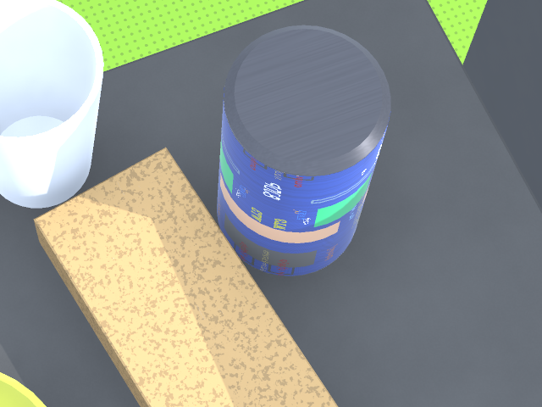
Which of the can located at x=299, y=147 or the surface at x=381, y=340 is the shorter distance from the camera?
The can located at x=299, y=147.
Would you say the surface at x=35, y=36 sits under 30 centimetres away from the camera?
No
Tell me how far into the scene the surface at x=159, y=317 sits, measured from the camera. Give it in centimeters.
I'd say 61.1 centimetres.
